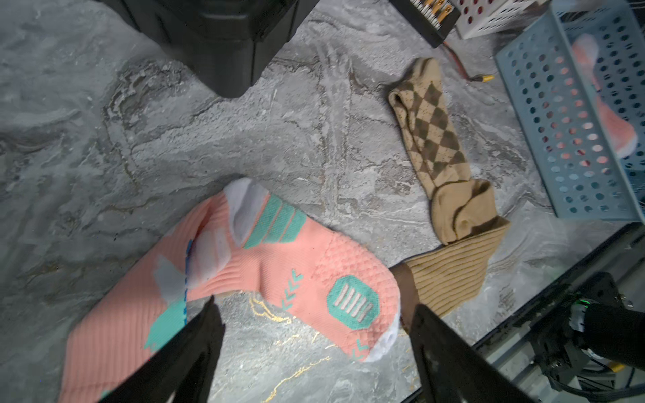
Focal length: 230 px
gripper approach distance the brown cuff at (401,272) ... 12.3 cm
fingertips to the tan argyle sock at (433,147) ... 26.3 cm
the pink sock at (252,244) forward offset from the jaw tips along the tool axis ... 9.6 cm
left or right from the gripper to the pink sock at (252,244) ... Left
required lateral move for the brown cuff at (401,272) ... Right
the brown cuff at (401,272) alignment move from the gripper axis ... Right: 9.4 cm, then down: 10.1 cm
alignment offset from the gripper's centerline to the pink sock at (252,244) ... Left: 5.8 cm, then down: 4.2 cm
